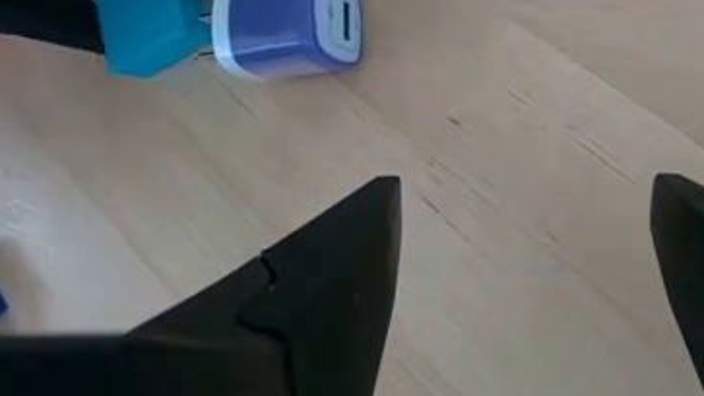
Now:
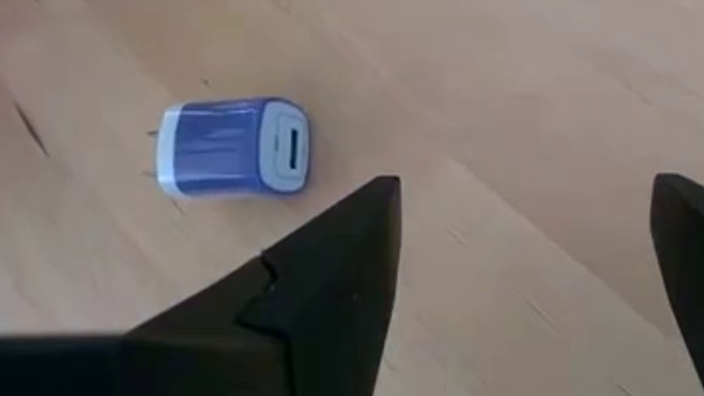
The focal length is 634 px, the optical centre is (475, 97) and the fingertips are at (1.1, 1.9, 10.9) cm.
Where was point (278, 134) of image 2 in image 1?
[331, 3]
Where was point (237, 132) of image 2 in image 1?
[289, 5]
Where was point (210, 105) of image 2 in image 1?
out of view
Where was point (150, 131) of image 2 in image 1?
[204, 12]
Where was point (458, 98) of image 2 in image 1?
out of view
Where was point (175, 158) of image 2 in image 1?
[230, 32]
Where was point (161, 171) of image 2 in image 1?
[218, 47]
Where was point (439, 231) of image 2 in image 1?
[497, 92]
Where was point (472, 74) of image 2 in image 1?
out of view
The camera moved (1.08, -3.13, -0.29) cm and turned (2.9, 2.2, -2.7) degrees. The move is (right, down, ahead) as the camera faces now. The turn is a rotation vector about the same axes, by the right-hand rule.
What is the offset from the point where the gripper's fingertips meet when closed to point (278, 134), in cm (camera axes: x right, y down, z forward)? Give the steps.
Match in image 1: (331, 3)
Lens distortion: small
Without the rotation = (331, 3) rotated by (-2.9, -2.2, 2.7) degrees = (310, 28)
Disparity in y = 28 - 134 = -106 px
Pixels from centre = 28 - 97 = -69 px
Depth = (focal length * move down - pixels from centre * move ahead) / disparity = (634 * (-3.13) - (-69) * (-0.29)) / (-106) = (-1984.42 - 20.01) / (-106) = -2004.43 / (-106) = 18.9 cm
Right of the camera = (x - centre x) * depth / focal length = (278 - 475) * 18.9 / 634 = -5.9 cm
Down from the camera = (y - centre y) * depth / focal length = (134 - 97) * 18.9 / 634 = 1.1 cm
Offset = (right, down, depth) - fingertips = (-5.9, 1.1, 18.9) - (1.1, 1.9, 10.9) = (-7.0, -0.8, 8.0) cm
Between the fingers? no
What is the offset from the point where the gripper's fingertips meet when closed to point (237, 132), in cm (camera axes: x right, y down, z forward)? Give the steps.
Match in image 1: (289, 5)
Lens distortion: small
Without the rotation = (289, 5) rotated by (-2.9, -2.2, 2.7) degrees = (267, 27)
Disparity in y = 27 - 132 = -105 px
Pixels from centre = 27 - 97 = -70 px
Depth = (focal length * move down - pixels from centre * move ahead) / disparity = (634 * (-3.13) - (-70) * (-0.29)) / (-105) = (-1984.42 - 20.3) / (-105) = -2004.72 / (-105) = 19.1 cm
Right of the camera = (x - centre x) * depth / focal length = (237 - 475) * 19.1 / 634 = -7.2 cm
Down from the camera = (y - centre y) * depth / focal length = (132 - 97) * 19.1 / 634 = 1.1 cm
Offset = (right, down, depth) - fingertips = (-7.2, 1.1, 19.1) - (1.1, 1.9, 10.9) = (-8.3, -0.8, 8.2) cm
Between the fingers? no
